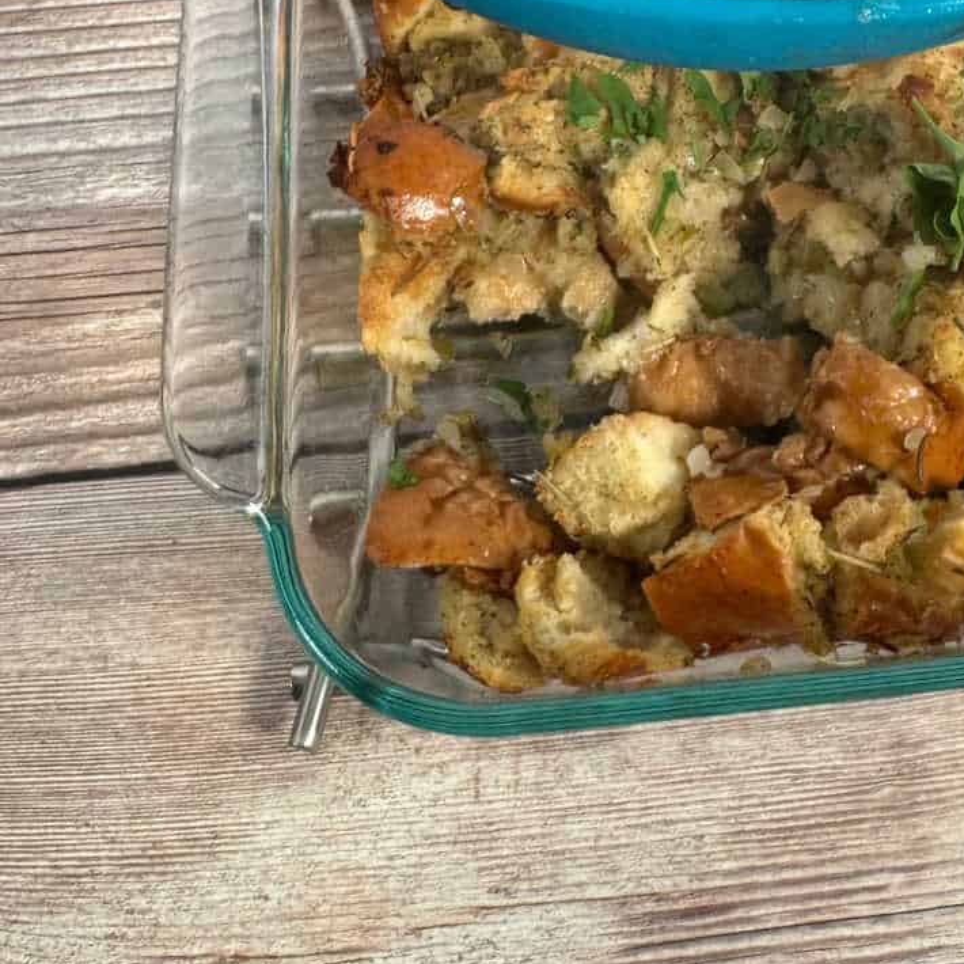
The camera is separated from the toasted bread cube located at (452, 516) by 41.8 cm.
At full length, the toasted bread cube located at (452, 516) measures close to 3.1 cm.
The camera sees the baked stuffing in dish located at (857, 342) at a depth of 42.7 cm.
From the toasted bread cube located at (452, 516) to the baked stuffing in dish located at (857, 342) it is 7.8 cm.
